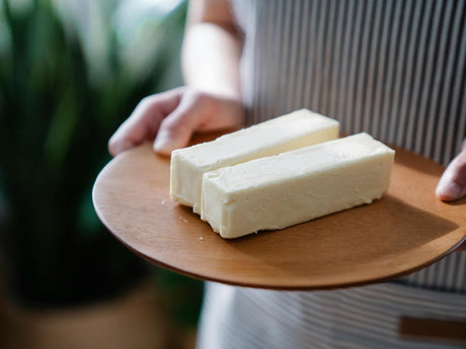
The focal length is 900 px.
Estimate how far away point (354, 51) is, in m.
0.586
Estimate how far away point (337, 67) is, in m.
0.594
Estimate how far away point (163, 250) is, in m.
0.467
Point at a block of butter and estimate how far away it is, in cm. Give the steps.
Pixel: (296, 186)
Endpoints: (201, 212), (393, 158)
Span in the image = √((393 - 201)² + (212 - 158)²) = 199 px
True span ≈ 11.5 cm
Distance from the camera = focal length · true span / span in the image = 900 · 11.5 / 199 = 52.0 cm
